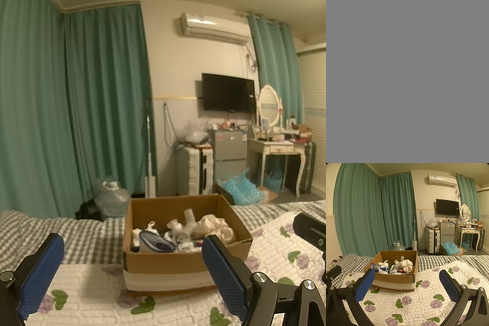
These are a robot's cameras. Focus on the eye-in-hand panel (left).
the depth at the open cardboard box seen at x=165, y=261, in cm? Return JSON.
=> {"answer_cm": 23.7}
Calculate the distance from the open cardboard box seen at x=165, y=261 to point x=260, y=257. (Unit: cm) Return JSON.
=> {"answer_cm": 24.3}
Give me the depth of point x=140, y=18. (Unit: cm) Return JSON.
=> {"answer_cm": 176.2}
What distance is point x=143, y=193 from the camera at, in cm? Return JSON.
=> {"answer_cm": 215.3}
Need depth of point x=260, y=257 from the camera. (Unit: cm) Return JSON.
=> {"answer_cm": 34.3}
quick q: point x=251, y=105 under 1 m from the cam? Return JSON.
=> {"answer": false}
